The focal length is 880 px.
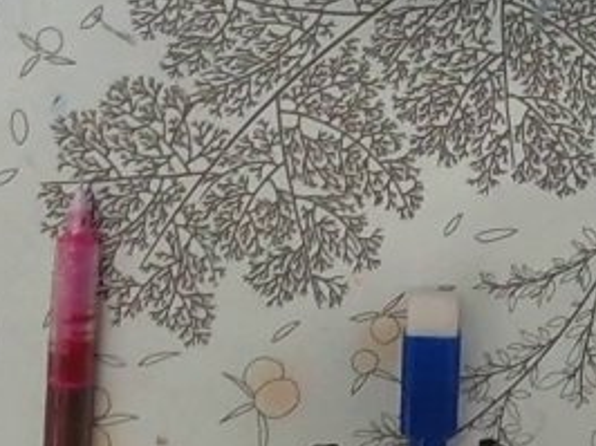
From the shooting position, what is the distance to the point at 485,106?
19.4 cm

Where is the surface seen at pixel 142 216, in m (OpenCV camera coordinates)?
(-0.035, -0.001, 0.208)

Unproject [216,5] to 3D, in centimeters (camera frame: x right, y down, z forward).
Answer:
(-1.7, -4.6, 20.2)

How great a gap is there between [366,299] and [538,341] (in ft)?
0.133

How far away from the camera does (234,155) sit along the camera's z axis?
204 mm

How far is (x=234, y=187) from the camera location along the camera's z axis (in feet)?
0.669

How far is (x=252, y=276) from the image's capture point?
204mm

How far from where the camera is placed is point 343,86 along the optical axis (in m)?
0.199

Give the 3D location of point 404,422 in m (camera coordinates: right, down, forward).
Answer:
(0.024, 0.044, 0.192)

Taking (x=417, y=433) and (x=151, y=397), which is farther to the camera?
(x=151, y=397)

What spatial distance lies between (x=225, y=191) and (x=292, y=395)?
0.161 feet

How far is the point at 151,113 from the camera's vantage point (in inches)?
8.10

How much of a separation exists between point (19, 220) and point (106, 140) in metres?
0.028

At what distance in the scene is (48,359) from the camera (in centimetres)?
21.3

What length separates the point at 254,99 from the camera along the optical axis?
202 mm

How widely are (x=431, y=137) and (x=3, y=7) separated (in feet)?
0.319

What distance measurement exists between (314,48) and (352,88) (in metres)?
0.012

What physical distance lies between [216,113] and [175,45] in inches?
0.65

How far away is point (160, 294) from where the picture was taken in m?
0.208
